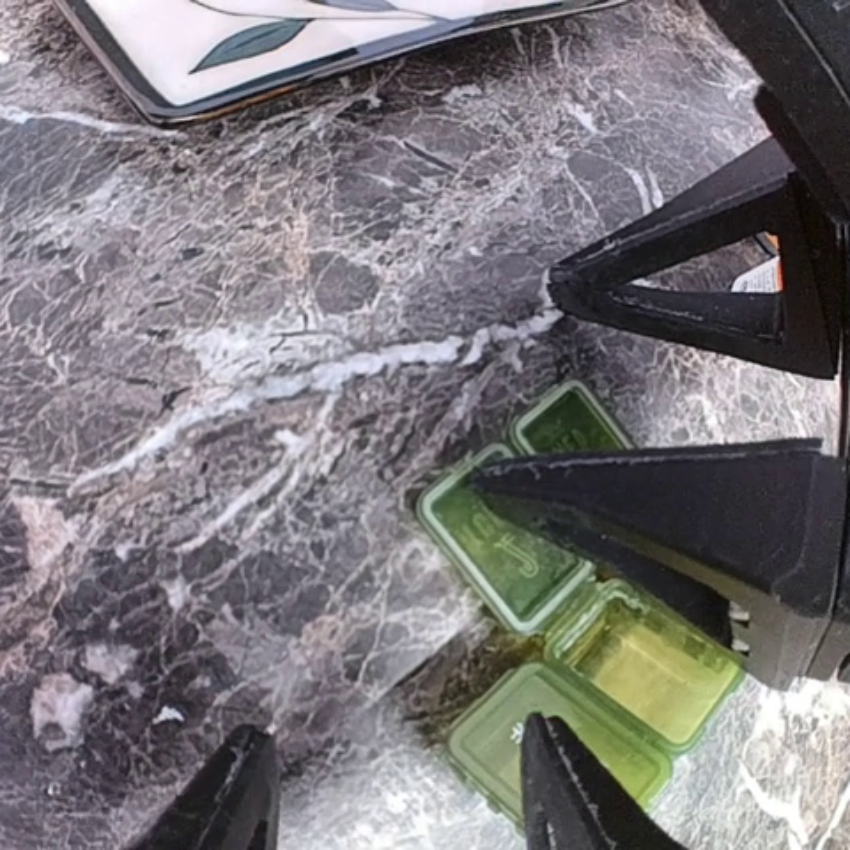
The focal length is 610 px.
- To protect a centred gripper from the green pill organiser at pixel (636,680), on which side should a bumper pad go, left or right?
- Right.
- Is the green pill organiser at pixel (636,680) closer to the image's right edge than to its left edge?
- Yes.
